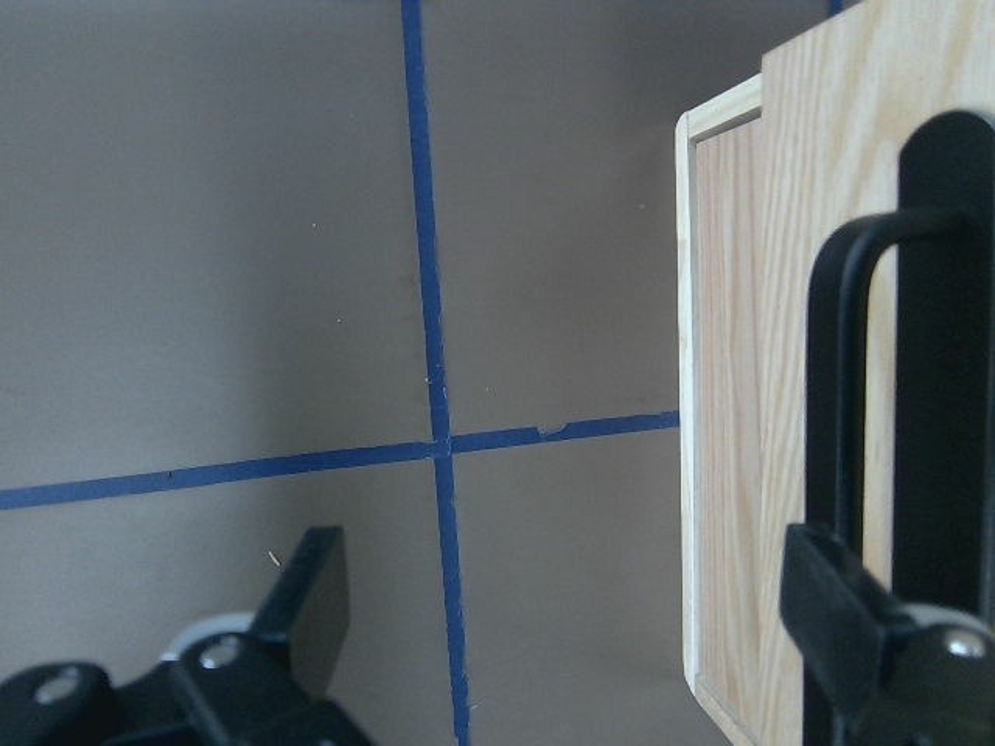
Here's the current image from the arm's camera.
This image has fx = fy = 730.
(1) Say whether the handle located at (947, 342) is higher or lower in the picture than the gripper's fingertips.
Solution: higher
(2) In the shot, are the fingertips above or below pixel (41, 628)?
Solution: above
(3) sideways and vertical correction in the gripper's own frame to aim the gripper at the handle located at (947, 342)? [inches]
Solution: 3.7 inches right and 1.6 inches up
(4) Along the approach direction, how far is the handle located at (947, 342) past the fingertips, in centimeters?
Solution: about 2.8 centimeters
